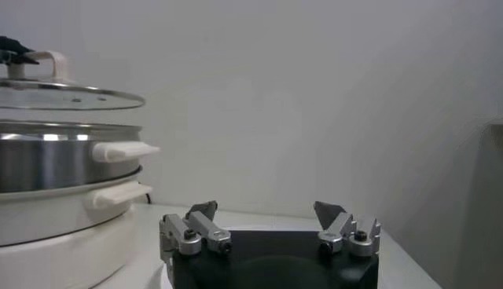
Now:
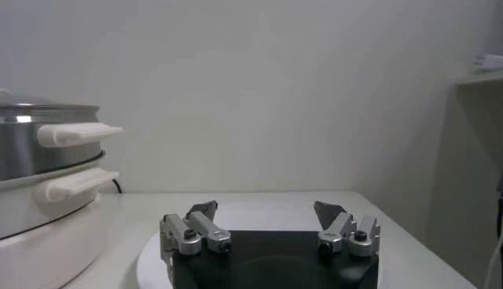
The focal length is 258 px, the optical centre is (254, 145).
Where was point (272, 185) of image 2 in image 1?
[292, 210]
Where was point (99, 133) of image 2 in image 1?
[140, 152]
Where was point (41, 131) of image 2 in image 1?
[96, 148]
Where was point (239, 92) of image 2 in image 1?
[267, 117]
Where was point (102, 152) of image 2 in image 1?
[140, 168]
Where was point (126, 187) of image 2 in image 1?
[155, 199]
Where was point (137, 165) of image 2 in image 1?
[167, 178]
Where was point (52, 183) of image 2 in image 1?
[99, 192]
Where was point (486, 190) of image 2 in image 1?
out of view
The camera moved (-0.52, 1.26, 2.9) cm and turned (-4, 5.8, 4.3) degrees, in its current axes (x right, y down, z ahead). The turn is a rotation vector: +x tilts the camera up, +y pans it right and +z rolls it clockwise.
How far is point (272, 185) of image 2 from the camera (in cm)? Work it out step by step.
In image 1: (292, 210)
Lens distortion: small
Without the rotation = (292, 210) rotated by (4, -5.8, -4.3) degrees = (269, 189)
Shift in y = 189 - 185 = 4 px, too small to triangulate
Depth ≈ 68.0 cm
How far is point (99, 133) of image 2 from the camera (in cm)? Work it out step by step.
In image 1: (140, 152)
Lens distortion: small
Without the rotation = (140, 152) rotated by (4, -5.8, -4.3) degrees = (108, 144)
Shift in y = 144 - 133 = 11 px
Pixels from centre = 144 - 145 = -1 px
Depth = (focal length × move down - pixels from centre × move ahead) / shift = (258 × 1.26 - (-1) × 2.9) / 11 = (325.08 - (-2.9)) / 11 = 327.98 / 11 = 29.8 cm
